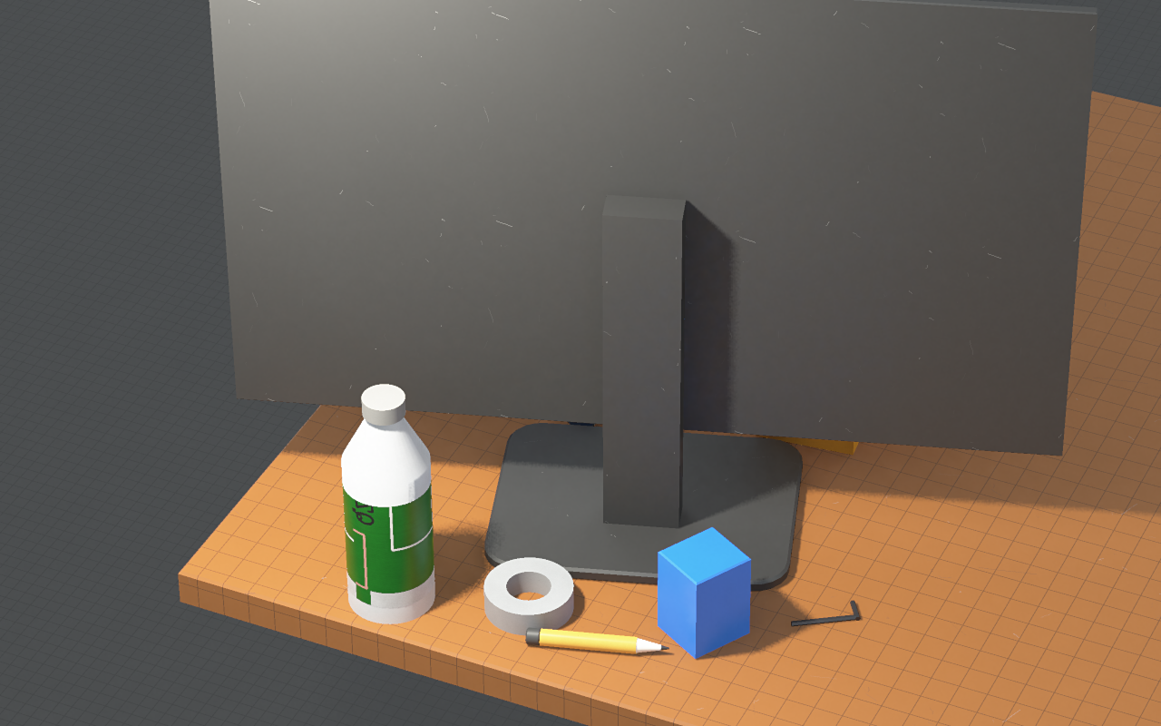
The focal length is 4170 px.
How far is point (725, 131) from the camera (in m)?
2.831
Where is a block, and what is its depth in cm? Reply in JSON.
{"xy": [704, 593], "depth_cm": 287.5}
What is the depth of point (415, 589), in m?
2.928
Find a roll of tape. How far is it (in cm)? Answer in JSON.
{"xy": [528, 581], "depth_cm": 296.1}
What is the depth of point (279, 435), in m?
4.274
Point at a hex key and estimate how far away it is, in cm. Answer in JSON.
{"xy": [830, 619], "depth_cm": 293.6}
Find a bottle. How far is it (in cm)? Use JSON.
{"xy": [387, 513], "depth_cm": 288.0}
